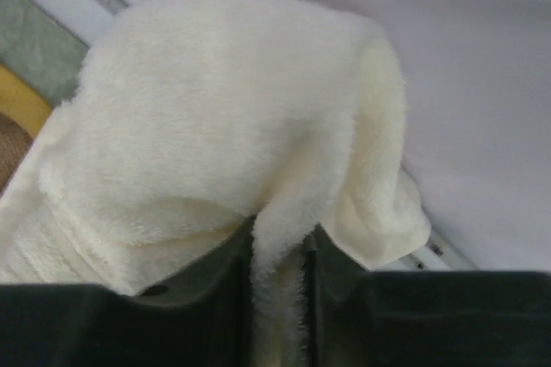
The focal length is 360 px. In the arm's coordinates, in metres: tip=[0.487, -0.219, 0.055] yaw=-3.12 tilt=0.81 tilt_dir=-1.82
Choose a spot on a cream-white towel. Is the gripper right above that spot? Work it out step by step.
Cream-white towel: at (230, 120)
Where the gripper would land: (283, 226)
Gap right in the picture ≈ -0.021 m
Gap up in the picture ≈ 0.042 m
Picture right, in the arm's axes = (cos(yaw), sin(yaw)) = (cos(-3.12), sin(-3.12)) = (-1.000, -0.022)
Picture up, in the arm's axes = (-sin(yaw), cos(yaw)) = (0.022, -1.000)
Move = gap right * picture right + gap up * picture up = -0.021 * (-1.000, -0.022) + 0.042 * (0.022, -1.000) = (0.022, -0.042) m
New position = tip + move = (0.487, -0.219) + (0.022, -0.042) = (0.509, -0.261) m
Length of the move = sqrt(0.022^2 + (-0.042)^2) = 0.047 m
Lined up (within 0.02 m)? 0.047 >= 0.02, so no
